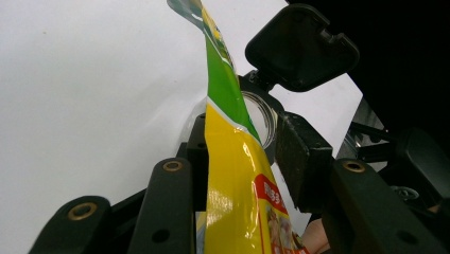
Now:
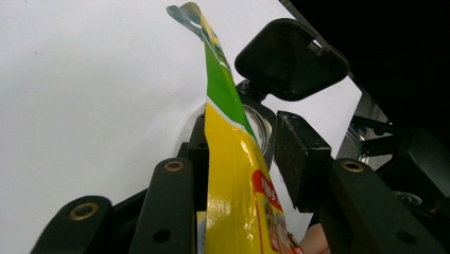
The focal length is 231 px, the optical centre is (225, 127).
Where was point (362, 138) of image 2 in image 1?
[358, 144]
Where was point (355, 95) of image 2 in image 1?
[356, 96]
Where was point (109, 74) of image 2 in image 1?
[117, 59]
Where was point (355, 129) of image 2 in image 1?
[351, 136]
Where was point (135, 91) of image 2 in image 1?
[142, 78]
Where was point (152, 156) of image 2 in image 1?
[156, 143]
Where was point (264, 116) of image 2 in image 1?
[271, 106]
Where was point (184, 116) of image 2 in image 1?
[189, 106]
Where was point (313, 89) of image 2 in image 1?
[321, 79]
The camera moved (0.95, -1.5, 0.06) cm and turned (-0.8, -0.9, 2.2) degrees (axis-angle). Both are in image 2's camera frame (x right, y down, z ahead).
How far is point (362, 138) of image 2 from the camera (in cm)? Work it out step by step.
Match in image 1: (358, 144)
Lens distortion: small
Corrected for the turn = (358, 144) rotated by (0.8, 0.9, -2.2) degrees = (363, 136)
Disparity in y = 136 - 138 = -2 px, too small to triangulate
Depth by eye ≈ 147.6 cm
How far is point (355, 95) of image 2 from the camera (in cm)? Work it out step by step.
Match in image 1: (356, 96)
Lens distortion: small
Corrected for the turn = (356, 96) rotated by (0.8, 0.9, -2.2) degrees = (360, 87)
Disparity in y = 87 - 95 = -8 px, too small to triangulate
Depth by eye ≈ 42.8 cm
